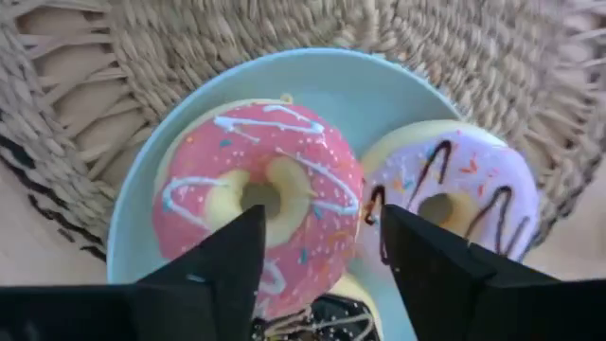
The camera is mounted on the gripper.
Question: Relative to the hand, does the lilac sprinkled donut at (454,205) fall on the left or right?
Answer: right

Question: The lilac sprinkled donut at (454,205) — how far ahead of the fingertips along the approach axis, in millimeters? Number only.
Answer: 27

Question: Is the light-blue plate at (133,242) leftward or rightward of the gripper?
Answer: left

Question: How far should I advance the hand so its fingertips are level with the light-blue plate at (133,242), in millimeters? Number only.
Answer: 11

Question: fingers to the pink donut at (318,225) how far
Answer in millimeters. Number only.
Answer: 5

